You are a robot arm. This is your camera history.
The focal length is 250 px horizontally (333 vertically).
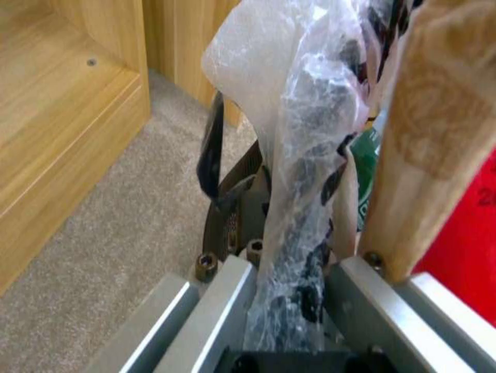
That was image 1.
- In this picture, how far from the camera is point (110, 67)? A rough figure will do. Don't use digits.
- four hundred forty millimetres
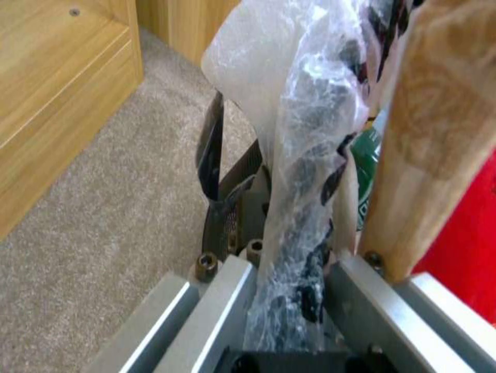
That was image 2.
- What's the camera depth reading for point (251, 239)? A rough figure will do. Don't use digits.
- one hundred nineteen millimetres
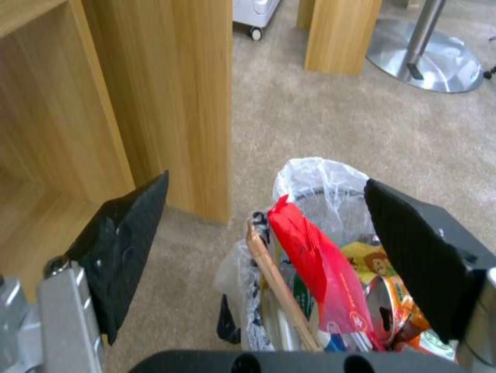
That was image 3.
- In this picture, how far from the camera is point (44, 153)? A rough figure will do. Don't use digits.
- four hundred ninety-five millimetres
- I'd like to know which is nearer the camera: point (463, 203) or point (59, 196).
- point (59, 196)
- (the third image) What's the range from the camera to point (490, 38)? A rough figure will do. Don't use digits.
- one thousand two hundred sixty-eight millimetres
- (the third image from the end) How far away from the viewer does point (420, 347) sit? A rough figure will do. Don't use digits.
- sixty-five millimetres
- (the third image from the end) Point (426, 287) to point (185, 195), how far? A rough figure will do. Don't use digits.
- four hundred thirty-seven millimetres
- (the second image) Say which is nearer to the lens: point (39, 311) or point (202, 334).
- point (202, 334)
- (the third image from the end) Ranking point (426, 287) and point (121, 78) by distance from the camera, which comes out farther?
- point (121, 78)
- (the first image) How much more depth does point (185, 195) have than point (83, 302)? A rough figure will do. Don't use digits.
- one hundred twenty-one millimetres
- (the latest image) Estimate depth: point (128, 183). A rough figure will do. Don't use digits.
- four hundred eighty-two millimetres
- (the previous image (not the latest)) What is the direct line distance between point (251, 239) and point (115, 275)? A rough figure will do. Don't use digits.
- three hundred one millimetres
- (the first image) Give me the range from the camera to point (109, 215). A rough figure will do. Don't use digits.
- four hundred twenty-four millimetres
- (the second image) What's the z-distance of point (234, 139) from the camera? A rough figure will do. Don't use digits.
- five hundred seven millimetres
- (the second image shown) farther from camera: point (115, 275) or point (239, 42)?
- point (115, 275)
